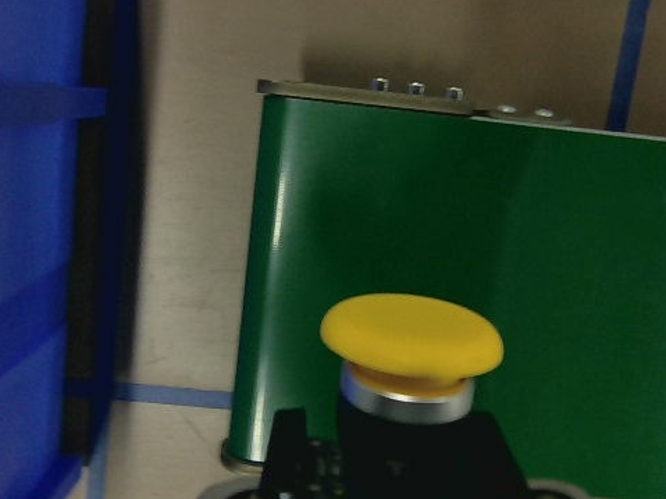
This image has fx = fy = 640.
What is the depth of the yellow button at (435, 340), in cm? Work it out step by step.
Physical size ≈ 4.2 cm
Edges: (323, 321), (503, 353)
Size in pixels = √((503 − 323)² + (353 − 321)²) = 183 px
Distance = focal length × physical size ÷ size in pixels = 640 × 4.2 ÷ 183 = 14.7 cm
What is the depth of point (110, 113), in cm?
30.9
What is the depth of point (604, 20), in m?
0.304
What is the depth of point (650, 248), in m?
0.254
